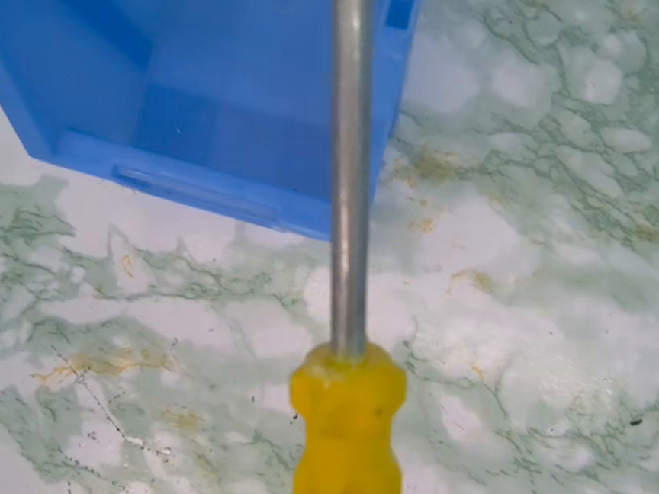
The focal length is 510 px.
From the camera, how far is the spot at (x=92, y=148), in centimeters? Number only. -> 21.5
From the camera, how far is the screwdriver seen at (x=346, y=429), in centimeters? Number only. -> 7.1
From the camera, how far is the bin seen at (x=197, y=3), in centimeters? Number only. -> 27.9
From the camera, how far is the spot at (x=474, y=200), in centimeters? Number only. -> 26.9
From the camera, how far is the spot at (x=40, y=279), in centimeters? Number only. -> 27.5
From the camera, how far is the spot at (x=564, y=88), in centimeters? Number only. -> 27.3
